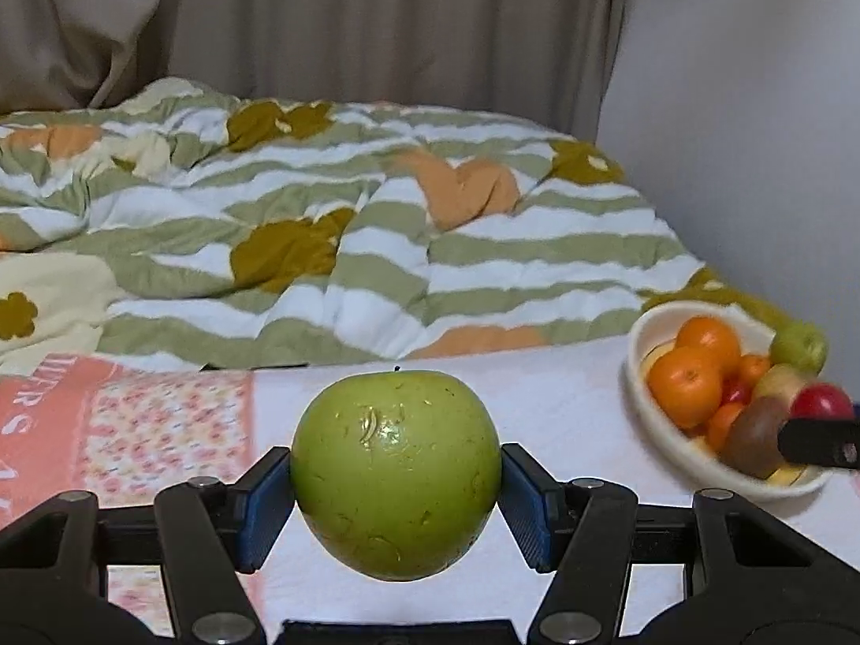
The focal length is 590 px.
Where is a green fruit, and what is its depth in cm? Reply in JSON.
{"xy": [396, 453], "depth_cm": 12.4}
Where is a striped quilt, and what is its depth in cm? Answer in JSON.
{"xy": [191, 226], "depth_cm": 81.2}
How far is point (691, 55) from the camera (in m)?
1.049
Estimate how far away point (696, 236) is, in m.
1.139
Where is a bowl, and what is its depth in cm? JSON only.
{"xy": [659, 326], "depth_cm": 45.0}
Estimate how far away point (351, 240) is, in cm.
77.9
